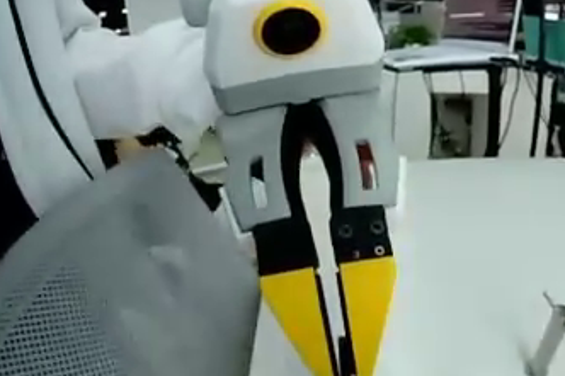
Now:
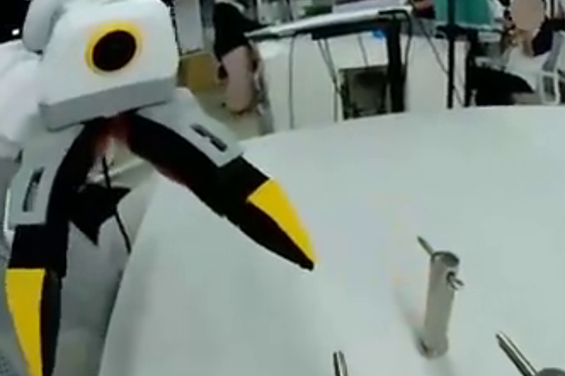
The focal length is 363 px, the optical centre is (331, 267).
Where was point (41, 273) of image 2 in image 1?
moved
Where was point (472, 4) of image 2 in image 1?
[562, 41]
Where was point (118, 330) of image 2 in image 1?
[266, 331]
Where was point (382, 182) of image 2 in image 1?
[493, 227]
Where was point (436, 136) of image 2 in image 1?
[533, 185]
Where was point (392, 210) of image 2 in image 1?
[504, 254]
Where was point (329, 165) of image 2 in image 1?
[446, 204]
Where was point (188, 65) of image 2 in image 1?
hidden
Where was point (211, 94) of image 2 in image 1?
hidden
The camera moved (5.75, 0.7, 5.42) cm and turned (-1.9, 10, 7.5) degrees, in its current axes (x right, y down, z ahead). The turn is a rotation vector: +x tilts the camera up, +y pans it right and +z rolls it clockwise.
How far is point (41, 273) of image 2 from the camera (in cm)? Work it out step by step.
In image 1: it moved, so can't triangulate
Depth ≈ 11.2 cm
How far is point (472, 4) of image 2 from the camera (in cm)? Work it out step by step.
In image 1: (562, 41)
Lens distortion: too large to triangulate
Depth ≈ 128.6 cm
